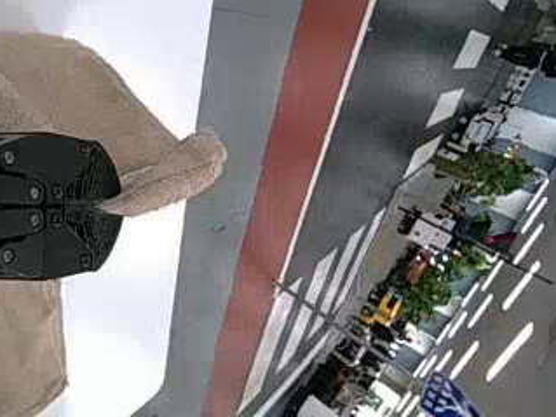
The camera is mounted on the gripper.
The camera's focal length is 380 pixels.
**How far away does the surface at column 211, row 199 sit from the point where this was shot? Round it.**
approximately 2.2 metres

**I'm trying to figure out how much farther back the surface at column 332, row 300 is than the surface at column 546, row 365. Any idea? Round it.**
approximately 1.8 metres

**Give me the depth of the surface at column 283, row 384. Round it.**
approximately 6.6 metres

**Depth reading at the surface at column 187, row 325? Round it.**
approximately 2.7 metres

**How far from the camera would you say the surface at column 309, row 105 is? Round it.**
approximately 2.7 metres

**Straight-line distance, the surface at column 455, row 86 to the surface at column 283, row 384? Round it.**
approximately 5.9 metres

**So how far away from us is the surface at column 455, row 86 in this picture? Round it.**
approximately 6.6 metres

